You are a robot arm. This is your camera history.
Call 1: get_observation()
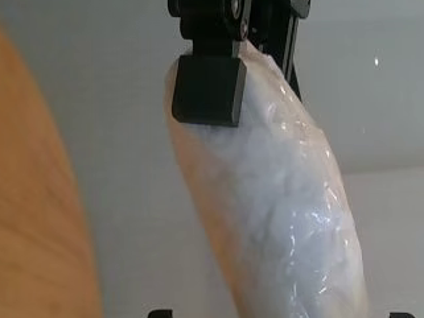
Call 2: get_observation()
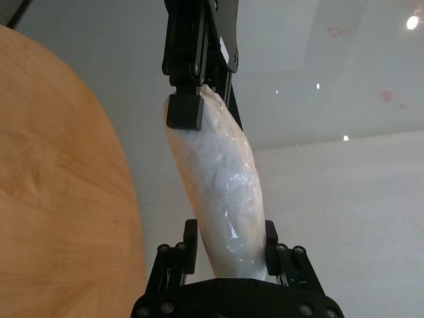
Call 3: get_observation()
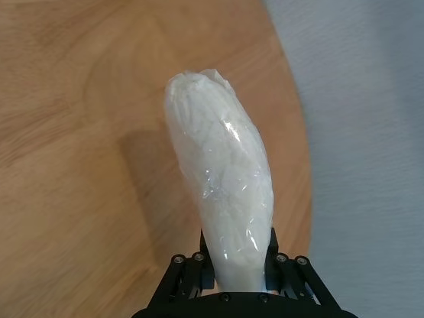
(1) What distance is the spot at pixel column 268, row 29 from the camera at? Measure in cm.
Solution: 42.0 centimetres
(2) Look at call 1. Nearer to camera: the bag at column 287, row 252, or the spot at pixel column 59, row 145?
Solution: the bag at column 287, row 252
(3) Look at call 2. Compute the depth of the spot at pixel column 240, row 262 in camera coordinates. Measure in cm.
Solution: 14.8 centimetres
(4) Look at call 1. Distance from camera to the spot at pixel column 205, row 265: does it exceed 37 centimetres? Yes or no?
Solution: yes
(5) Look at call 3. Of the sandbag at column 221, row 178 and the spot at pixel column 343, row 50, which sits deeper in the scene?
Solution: the spot at pixel column 343, row 50
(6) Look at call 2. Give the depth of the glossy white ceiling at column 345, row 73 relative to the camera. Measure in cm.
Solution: 93.6 centimetres
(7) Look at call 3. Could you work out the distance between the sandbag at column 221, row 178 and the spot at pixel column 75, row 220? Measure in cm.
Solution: 8.5 centimetres
